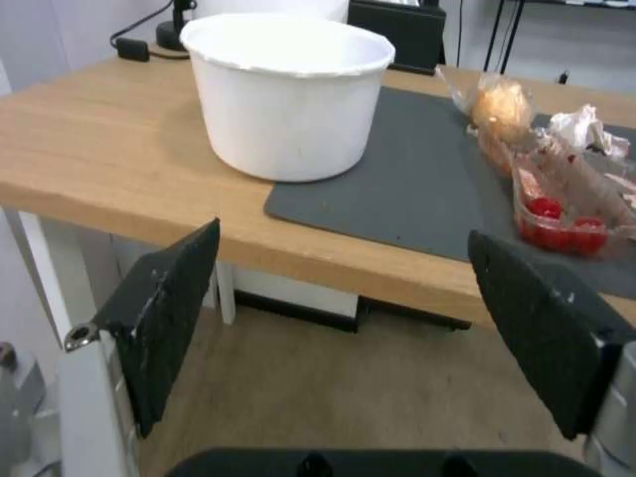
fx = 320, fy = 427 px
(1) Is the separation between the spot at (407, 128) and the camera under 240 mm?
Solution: No
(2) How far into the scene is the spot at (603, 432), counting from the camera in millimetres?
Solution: 73
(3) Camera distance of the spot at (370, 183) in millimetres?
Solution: 353
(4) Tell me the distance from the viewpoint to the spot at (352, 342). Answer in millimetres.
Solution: 1210
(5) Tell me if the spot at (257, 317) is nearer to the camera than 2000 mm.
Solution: Yes
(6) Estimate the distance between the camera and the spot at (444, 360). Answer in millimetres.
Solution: 1183
